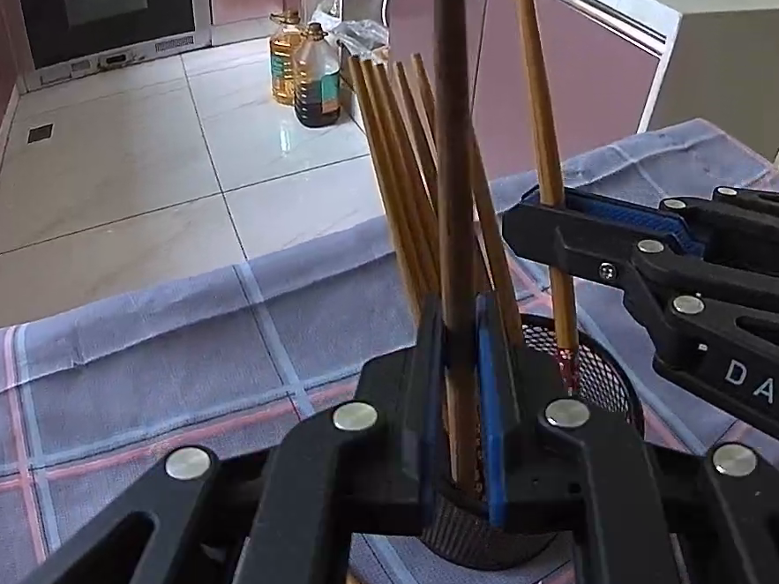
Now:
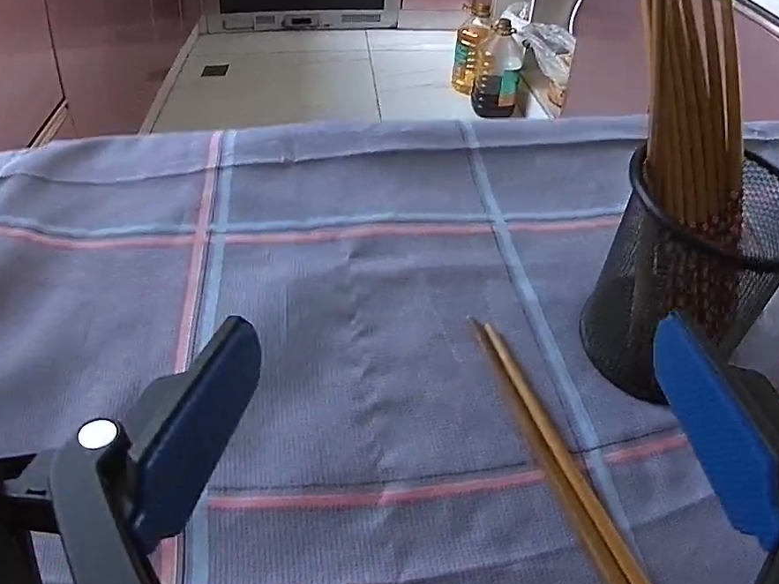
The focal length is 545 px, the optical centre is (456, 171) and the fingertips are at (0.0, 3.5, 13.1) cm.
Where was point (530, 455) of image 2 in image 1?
out of view
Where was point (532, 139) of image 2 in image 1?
[318, 273]
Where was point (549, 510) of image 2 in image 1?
out of view
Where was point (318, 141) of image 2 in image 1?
[100, 330]
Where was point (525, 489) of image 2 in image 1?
out of view
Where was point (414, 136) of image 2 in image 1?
[193, 303]
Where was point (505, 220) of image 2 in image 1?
[304, 390]
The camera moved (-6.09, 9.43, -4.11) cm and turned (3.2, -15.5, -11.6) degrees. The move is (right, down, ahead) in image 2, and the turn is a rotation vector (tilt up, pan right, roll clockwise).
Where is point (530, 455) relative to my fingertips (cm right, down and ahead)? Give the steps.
Same point in image 1: out of view, so can't triangulate
Depth ~ 20.2 cm
Right of the camera ~ 3.1 cm
Down from the camera ~ 11.8 cm
From the fingertips = (right, down, depth) - fingertips = (3.1, 11.8, 20.2) - (0.0, 3.5, 13.1) = (3.1, 8.3, 7.1) cm
Would the fingertips close on that exact spot? no
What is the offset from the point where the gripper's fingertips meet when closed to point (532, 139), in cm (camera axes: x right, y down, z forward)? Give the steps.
Same point in image 1: (318, 273)
Lens distortion: small
Corrected for the turn = (318, 273) rotated by (-3.2, 15.5, 11.6) degrees = (447, 286)
Parallax in y = 286 - 139 = 147 px
Pixels from centre = 286 - 171 = 115 px
Depth = (focal length * move down - pixels from centre * move ahead) / parallax = (545 * 9.43 - 115 * (-4.11)) / 147 = (5139.35 - (-472.65)) / 147 = 5612 / 147 = 38.2 cm
Right of the camera = (x - centre x) * depth / focal length = (532 - 456) * 38.2 / 545 = 5.3 cm
Down from the camera = (y - centre y) * depth / focal length = (139 - 171) * 38.2 / 545 = -2.2 cm
From the fingertips = (right, down, depth) - fingertips = (5.3, -2.2, 38.2) - (0.0, 3.5, 13.1) = (5.3, -5.7, 25.1) cm
Would the fingertips close on that exact spot? no
